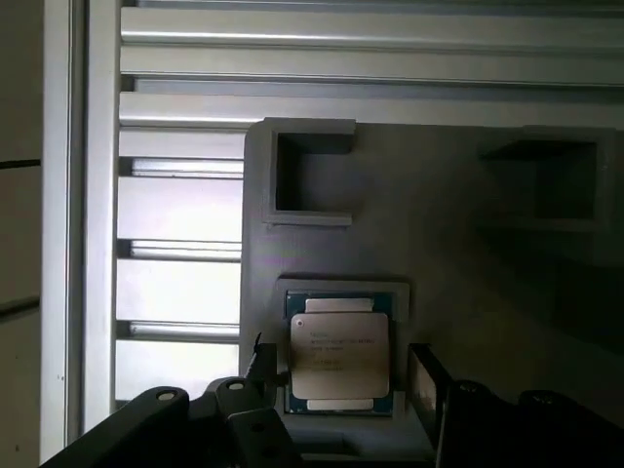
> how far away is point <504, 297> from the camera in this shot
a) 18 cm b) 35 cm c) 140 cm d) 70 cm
a
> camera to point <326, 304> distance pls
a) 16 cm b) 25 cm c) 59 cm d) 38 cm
a
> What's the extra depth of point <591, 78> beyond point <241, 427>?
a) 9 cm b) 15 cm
a
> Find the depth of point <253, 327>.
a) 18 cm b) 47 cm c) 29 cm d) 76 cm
a
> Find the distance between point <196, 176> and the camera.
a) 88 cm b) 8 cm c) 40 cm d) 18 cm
d
